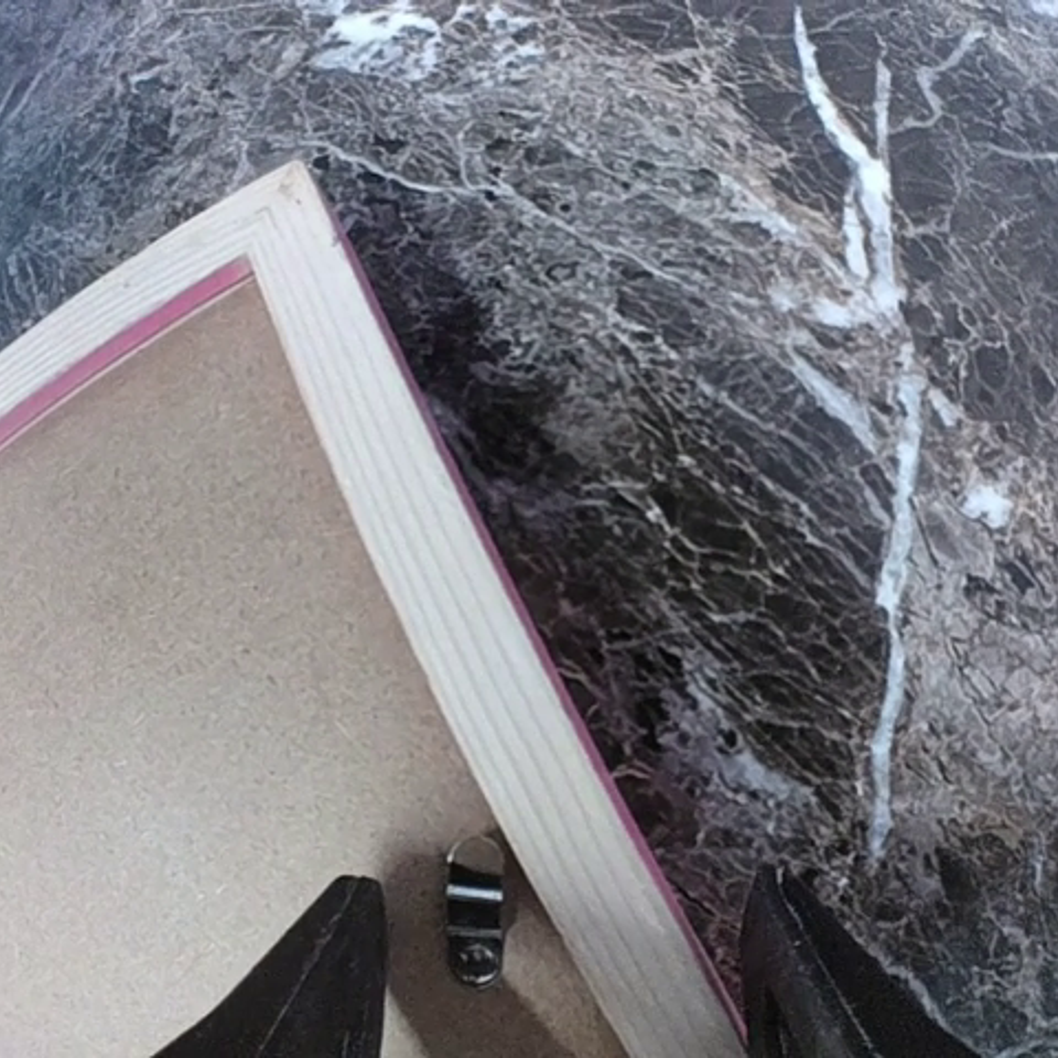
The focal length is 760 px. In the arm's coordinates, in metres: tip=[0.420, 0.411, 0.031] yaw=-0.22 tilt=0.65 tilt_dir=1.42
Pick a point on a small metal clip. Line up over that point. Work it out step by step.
Small metal clip: at (477, 926)
Spot straight below the gripper: (566, 903)
Gap right in the image ≈ -0.014 m
Gap up in the image ≈ -0.005 m
Image right, in the arm's axes = (cos(yaw), sin(yaw)) = (cos(-0.22), sin(-0.22)) = (0.976, -0.218)
Image up, in the arm's axes = (-sin(yaw), cos(yaw)) = (0.218, 0.976)
Move = gap right * image right + gap up * image up = -0.014 * (0.976, -0.218) + (-0.005) * (0.218, 0.976) = (-0.015, -0.002) m
New position = tip + move = (0.420, 0.411) + (-0.015, -0.002) = (0.405, 0.409) m
Length of the move = sqrt((-0.015)^2 + (-0.002)^2) = 0.015 m
Already lined up (within 0.02 m)? 0.015 < 0.02, so yes
